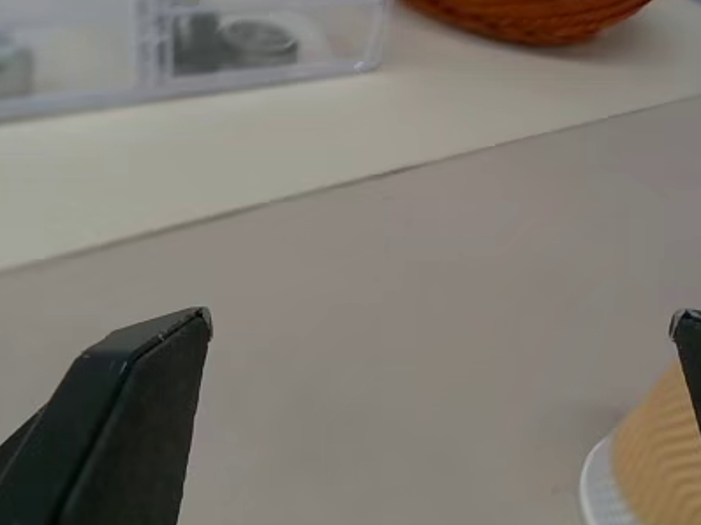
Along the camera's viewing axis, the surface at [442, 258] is 31.4 cm out.
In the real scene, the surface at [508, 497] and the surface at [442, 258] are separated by 12.3 cm, point to point.
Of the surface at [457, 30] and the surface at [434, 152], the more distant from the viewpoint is the surface at [457, 30].
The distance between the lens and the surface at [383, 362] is 25.8 cm.
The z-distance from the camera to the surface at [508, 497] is 21.9 cm.
